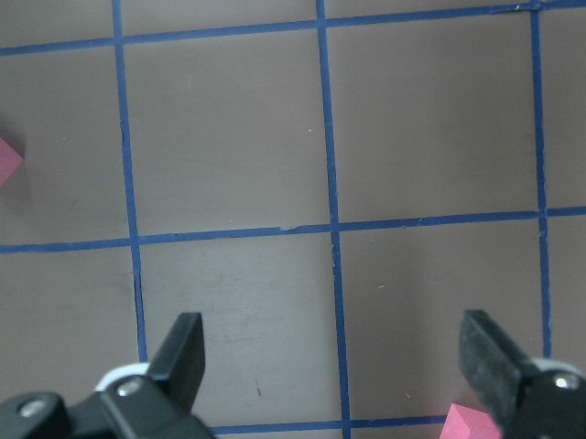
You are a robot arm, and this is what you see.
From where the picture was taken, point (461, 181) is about 19.4 in away.
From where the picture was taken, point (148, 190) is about 19.8 in away.
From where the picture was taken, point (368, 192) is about 19.5 in away.
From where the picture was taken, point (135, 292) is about 20.1 in away.
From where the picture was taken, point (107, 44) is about 19.6 in away.
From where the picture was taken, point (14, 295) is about 20.3 in away.
